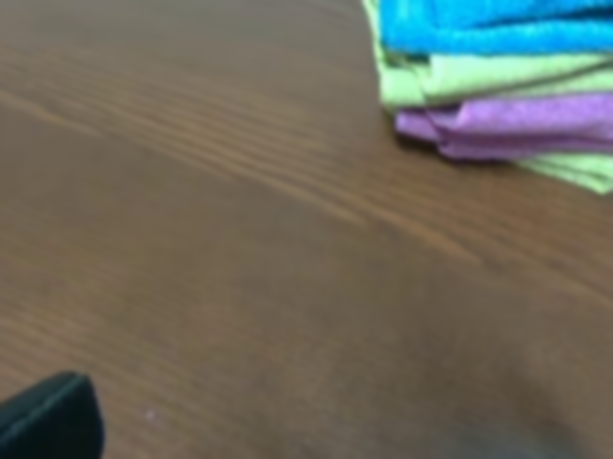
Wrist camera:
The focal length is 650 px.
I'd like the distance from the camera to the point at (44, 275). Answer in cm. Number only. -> 30.8
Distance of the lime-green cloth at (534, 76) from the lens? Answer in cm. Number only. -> 31.1
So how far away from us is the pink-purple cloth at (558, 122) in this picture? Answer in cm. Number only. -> 32.2
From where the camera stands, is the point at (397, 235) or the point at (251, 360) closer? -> point at (251, 360)
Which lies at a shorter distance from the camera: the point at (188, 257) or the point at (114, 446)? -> point at (114, 446)
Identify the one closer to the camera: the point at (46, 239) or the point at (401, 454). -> point at (401, 454)
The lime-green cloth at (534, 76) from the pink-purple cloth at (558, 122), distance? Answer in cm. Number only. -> 2.9
